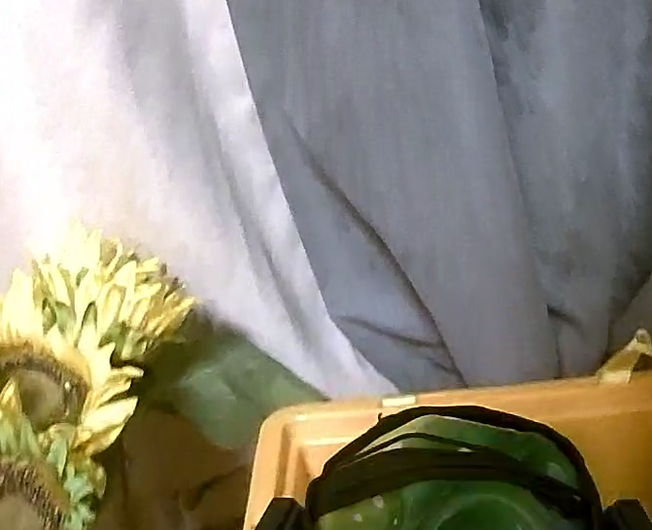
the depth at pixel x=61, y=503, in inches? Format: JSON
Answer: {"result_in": 7.2}
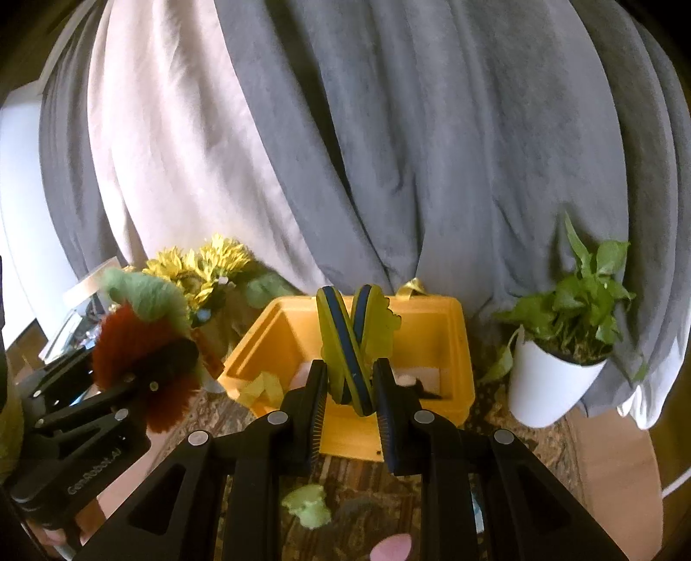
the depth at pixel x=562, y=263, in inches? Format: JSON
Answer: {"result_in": 12.2}
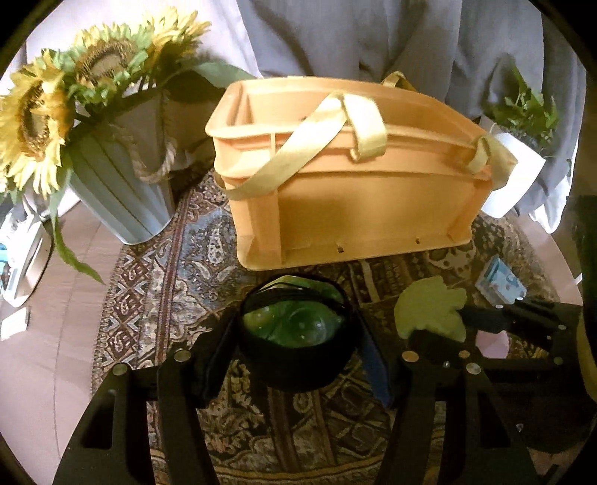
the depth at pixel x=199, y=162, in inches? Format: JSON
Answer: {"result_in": 13.4}
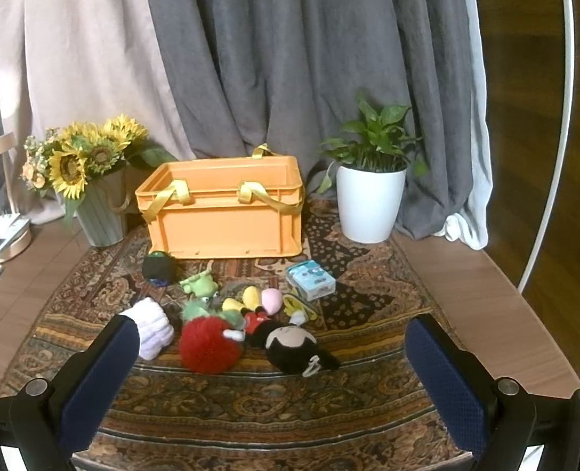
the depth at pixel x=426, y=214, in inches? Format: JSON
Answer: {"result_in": 25.1}
